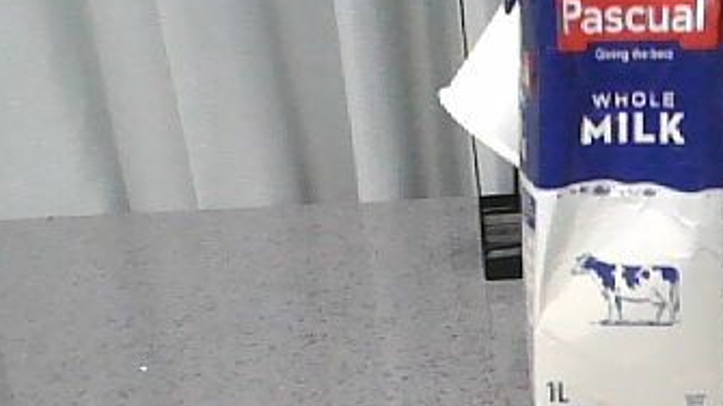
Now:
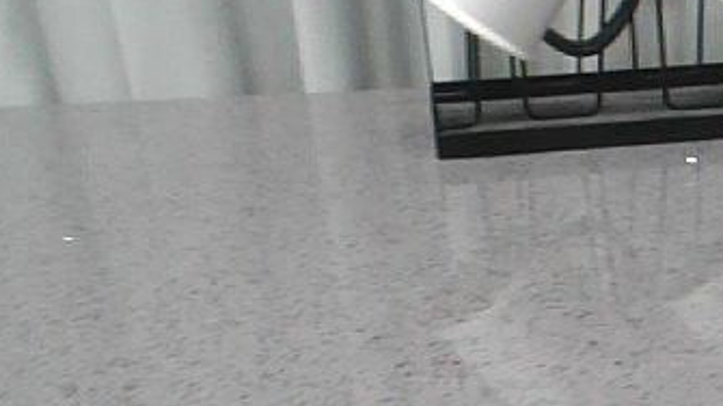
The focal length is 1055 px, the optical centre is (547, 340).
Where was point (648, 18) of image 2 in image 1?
hidden
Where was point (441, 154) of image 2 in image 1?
[488, 274]
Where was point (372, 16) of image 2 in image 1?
[423, 127]
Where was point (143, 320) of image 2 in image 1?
out of view
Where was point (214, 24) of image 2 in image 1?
[275, 137]
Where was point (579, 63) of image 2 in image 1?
hidden
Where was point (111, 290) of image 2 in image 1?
out of view
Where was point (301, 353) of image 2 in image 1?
out of view
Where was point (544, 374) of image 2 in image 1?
out of view
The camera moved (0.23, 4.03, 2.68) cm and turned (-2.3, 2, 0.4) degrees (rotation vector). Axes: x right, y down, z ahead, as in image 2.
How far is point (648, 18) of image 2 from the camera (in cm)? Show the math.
Same point in image 1: hidden, so can't triangulate
Estimated depth ≈ 73.3 cm
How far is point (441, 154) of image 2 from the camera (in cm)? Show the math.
Same point in image 1: (488, 274)
Lens distortion: small
Corrected for the turn = (488, 274) rotated by (2.3, -2, -0.4) degrees = (450, 232)
Parallax in y = 232 - 154 = 78 px
Pixels from centre = 232 - 340 = -108 px
Depth = (focal length × move down - pixels from centre × move ahead) / parallax = (1055 × 4.03 - (-108) × 2.68) / 78 = (4251.65 - (-289.44)) / 78 = 4541.09 / 78 = 58.2 cm
